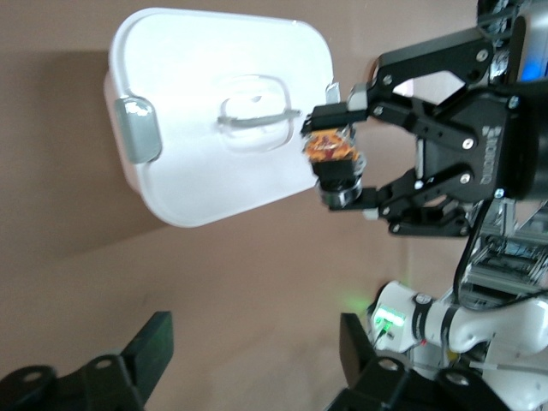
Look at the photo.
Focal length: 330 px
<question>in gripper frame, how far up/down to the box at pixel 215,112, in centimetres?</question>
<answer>The gripper should go 15.6 cm up.</answer>
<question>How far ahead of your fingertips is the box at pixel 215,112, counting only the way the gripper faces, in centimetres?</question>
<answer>Roughly 24.1 cm.</answer>
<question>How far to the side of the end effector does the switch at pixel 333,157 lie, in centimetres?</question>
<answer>That's 5.6 cm to the right.</answer>
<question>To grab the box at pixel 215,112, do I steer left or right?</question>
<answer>Left, no doubt.</answer>
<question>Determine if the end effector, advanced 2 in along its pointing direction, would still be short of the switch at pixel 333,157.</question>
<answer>yes</answer>
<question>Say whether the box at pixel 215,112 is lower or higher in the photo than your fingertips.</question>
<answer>The box at pixel 215,112 is higher in the photo.</answer>
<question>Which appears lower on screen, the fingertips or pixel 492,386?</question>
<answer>Pixel 492,386 is lower in the shot.</answer>
